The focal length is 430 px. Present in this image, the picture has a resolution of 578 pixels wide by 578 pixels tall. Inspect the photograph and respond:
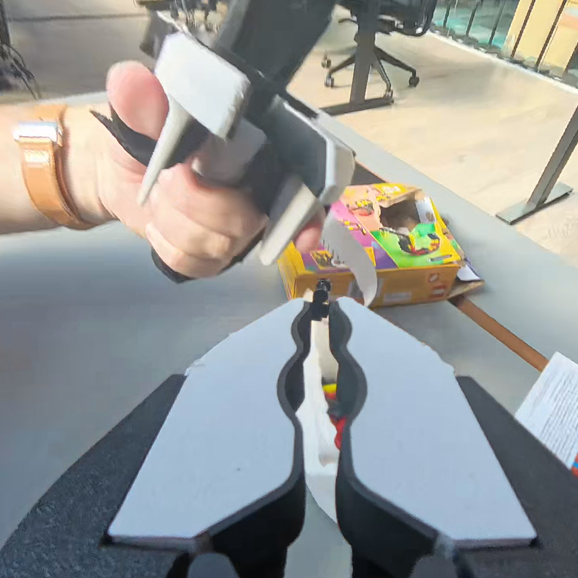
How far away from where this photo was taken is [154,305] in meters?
0.394

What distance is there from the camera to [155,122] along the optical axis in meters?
0.169

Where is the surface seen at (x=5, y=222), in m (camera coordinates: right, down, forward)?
(-0.184, -0.040, 0.306)

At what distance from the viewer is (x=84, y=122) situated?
0.874 ft

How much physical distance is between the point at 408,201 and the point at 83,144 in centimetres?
33.8

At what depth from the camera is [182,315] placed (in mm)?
386

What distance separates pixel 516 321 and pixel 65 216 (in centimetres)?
38.6

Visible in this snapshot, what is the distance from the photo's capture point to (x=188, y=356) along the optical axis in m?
0.353

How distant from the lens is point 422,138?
245.1 centimetres

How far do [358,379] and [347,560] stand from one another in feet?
0.684

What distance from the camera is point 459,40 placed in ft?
13.538

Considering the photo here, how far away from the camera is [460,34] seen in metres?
4.134

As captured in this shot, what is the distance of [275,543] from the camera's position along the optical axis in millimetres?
68

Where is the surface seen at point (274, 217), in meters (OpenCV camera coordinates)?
(-0.005, -0.030, 0.197)

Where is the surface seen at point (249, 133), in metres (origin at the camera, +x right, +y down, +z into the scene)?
(-0.017, -0.070, 0.210)
